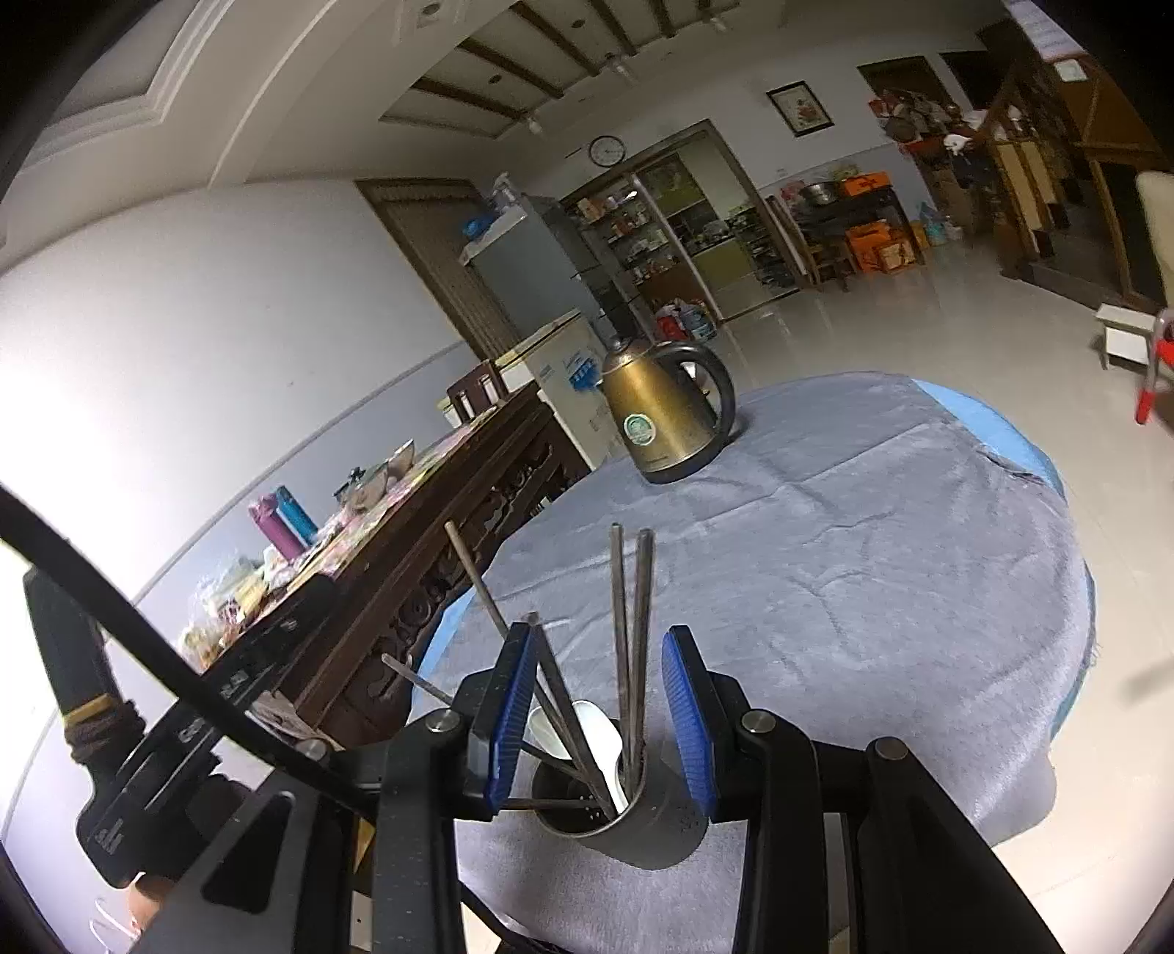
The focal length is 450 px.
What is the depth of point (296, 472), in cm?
151.9
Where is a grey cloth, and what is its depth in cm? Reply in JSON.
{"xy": [878, 574], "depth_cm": 34.1}
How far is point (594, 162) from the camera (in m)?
3.601
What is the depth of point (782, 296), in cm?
394.0
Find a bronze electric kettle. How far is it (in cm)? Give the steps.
Location: (670, 428)
Edge pixels: (646, 341), (702, 466)
Span in pixels = √((702 - 646)² + (466 - 341)²) = 137 px
Actual span ≈ 21.4 cm
Distance = focal length · actual span / span in pixels = 450 · 21.4 / 137 = 70.3 cm
